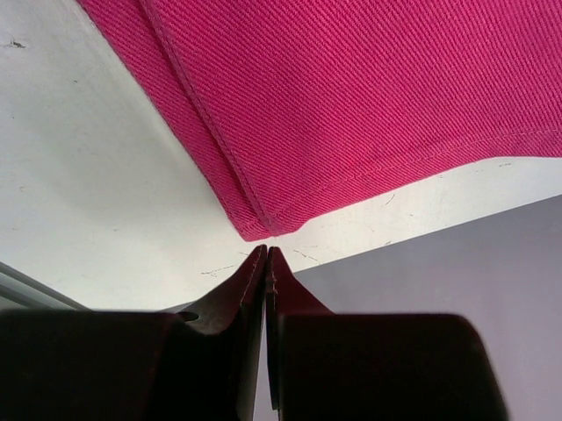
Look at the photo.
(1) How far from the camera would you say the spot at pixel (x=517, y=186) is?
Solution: Roughly 208 mm.
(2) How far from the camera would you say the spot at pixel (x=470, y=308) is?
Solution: Roughly 244 mm.
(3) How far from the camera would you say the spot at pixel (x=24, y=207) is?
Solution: Roughly 144 mm.
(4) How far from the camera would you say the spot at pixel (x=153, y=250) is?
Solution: Roughly 187 mm.
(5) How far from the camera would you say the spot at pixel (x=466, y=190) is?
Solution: Roughly 201 mm.
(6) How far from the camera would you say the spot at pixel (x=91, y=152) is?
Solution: Roughly 129 mm.
